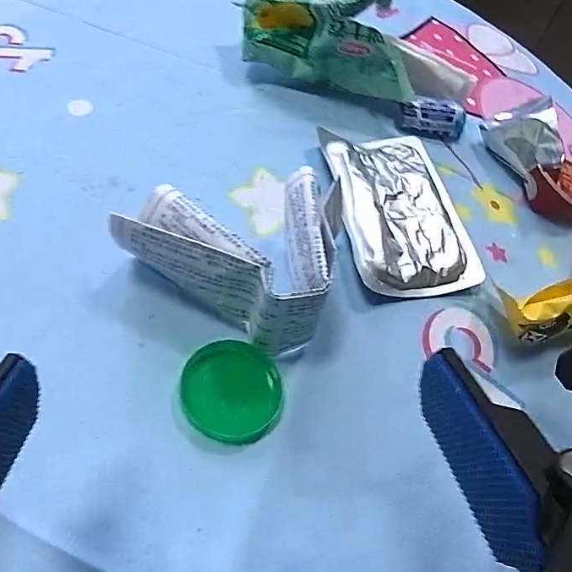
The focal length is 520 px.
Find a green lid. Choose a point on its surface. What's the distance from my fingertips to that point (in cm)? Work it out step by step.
Where the fingertips would meet: pixel (234, 359), depth ≈ 13.1 cm
Green lid: pixel (231, 393), depth ≈ 17.5 cm
Ahead = object depth − fingertip depth = 17.5 − 13.1 = 4.4 cm
Right of the fingertips ≈ -0.1 cm
Down from the fingertips ≈ 2.5 cm
Total distance = √(ahead² + right² + down²) = √(4.4² + (-0.1)² + 2.5²) = 5.1 cm
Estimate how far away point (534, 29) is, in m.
1.250
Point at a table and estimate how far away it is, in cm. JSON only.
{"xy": [95, 552], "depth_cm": 13.5}
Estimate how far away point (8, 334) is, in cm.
17.6
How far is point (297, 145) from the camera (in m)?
0.265
